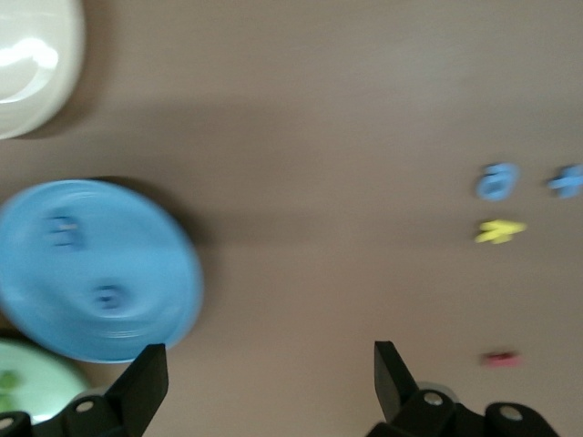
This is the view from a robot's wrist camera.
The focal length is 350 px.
**Checking alignment with the blue plate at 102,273: does the arm go left or right?**
Left

**find the forward offset of the blue plate from the fingertips along the tool axis**
19.3 cm

**For the fingertips to meet the blue plus at 567,184, what sideways, vertical and forward/back shift is required?**
Right: 27.1 cm, up: 7.4 cm, forward: 17.2 cm

